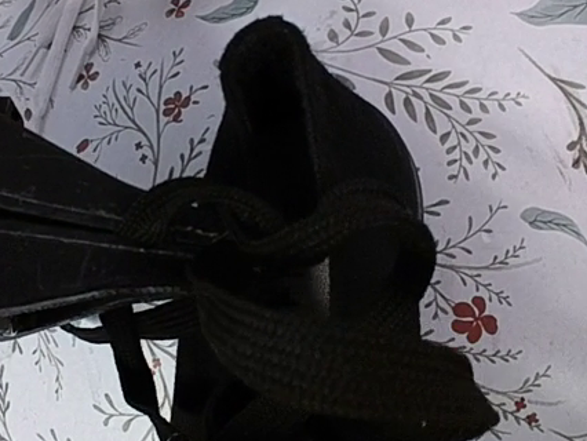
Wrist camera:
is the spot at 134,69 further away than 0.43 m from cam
no
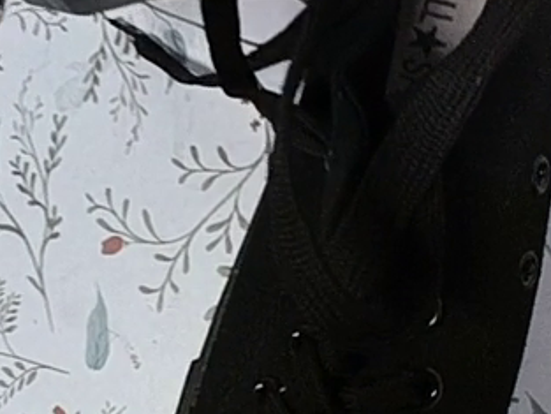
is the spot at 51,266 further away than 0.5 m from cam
no
